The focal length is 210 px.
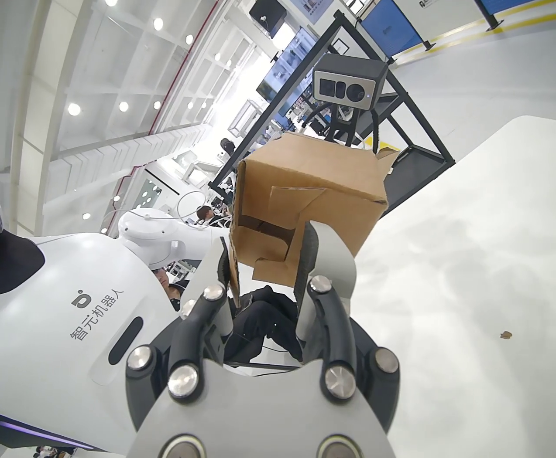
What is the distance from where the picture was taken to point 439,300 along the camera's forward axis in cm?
38.2

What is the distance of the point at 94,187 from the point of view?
12.767 feet

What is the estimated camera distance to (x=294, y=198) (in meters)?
0.132

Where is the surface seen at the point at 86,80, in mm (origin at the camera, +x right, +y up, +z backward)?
(-2959, 2290, -2886)

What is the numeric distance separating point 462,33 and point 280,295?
4.351 meters

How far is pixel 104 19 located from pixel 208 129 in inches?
134.67

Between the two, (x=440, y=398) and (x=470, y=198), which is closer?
(x=440, y=398)

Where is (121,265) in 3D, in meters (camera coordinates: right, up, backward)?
(-0.249, -0.059, -0.321)

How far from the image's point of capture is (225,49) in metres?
4.806

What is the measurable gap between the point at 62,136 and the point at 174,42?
2.705 metres

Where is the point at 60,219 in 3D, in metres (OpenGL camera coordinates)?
(-4.191, 0.171, -3.716)

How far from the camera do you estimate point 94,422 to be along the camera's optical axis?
225 millimetres

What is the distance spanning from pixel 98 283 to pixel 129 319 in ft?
0.218

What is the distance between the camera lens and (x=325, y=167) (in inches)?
5.50

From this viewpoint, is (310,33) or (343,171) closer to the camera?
(343,171)

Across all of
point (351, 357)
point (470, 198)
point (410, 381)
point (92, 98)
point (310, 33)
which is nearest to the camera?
point (351, 357)

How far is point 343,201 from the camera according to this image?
12.8 cm

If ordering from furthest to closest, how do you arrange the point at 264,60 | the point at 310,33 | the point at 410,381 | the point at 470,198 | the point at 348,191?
the point at 264,60, the point at 310,33, the point at 470,198, the point at 410,381, the point at 348,191

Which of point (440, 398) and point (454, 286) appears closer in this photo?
point (440, 398)

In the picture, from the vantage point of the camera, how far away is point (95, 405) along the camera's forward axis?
22.7cm

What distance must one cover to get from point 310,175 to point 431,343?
39.6 cm

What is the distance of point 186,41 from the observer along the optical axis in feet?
13.049

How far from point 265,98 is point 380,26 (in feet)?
8.157
